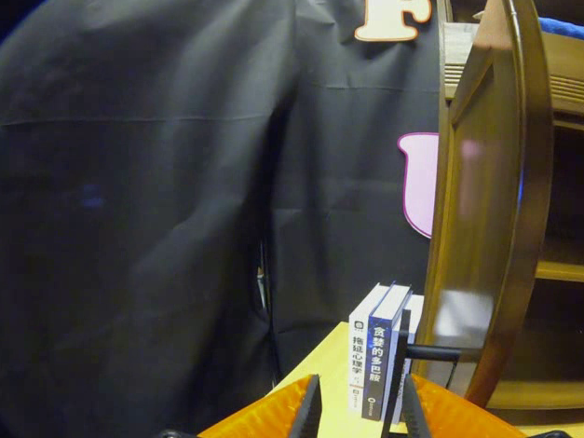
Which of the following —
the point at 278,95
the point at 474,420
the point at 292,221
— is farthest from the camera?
the point at 292,221

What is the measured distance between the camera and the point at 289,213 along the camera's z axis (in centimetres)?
72.8

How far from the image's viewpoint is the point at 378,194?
28.28 inches

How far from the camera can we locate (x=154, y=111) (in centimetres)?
42.5

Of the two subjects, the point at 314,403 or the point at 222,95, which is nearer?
the point at 314,403

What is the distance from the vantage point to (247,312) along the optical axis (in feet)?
2.325

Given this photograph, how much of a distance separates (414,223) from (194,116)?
0.570m

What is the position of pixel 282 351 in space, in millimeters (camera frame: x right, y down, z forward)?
(-44, 414, 757)

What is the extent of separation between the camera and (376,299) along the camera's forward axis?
470 mm

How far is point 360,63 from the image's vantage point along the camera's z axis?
27.61 inches

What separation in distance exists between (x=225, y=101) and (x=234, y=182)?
179mm

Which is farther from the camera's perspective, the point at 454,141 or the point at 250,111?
the point at 250,111

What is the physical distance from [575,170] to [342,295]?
70.7 centimetres

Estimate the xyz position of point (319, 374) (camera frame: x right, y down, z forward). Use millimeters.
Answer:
(44, 394, 586)

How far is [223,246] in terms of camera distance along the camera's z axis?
0.550m

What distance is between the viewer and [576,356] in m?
0.329

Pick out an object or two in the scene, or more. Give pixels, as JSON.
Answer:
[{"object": "door", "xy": [488, 210]}]

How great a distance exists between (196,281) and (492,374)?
0.487 meters
